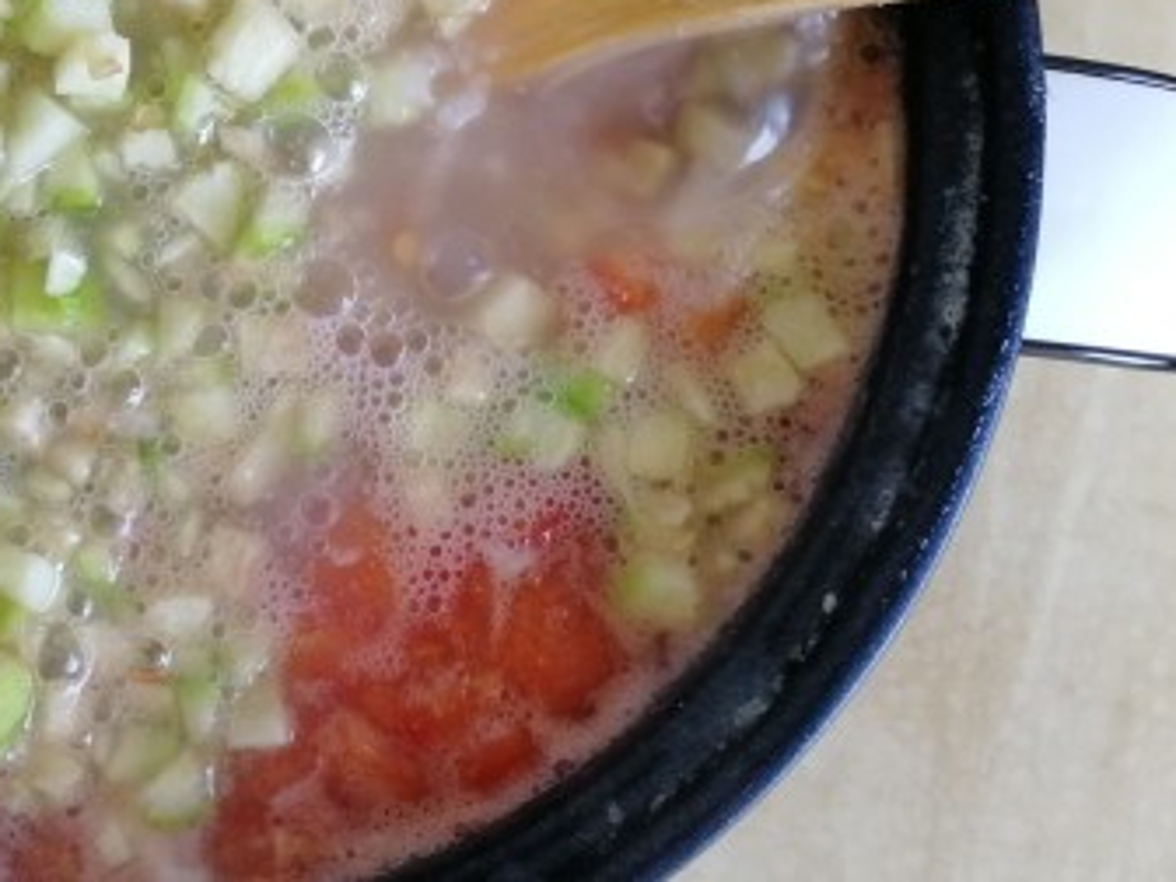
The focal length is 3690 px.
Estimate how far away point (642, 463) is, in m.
0.488
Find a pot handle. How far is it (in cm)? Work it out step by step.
Pixel: (1146, 222)
Edge pixels: (1139, 71), (1156, 369)
Apparent size = √((1156 − 1139)² + (369 − 71)²) = 298 px
Physical size ≈ 3.8 cm
Depth = focal length × physical size ÷ apparent size = 3690 × 3.8 ÷ 298 = 47.1 cm
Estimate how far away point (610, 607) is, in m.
0.483
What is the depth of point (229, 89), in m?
0.492
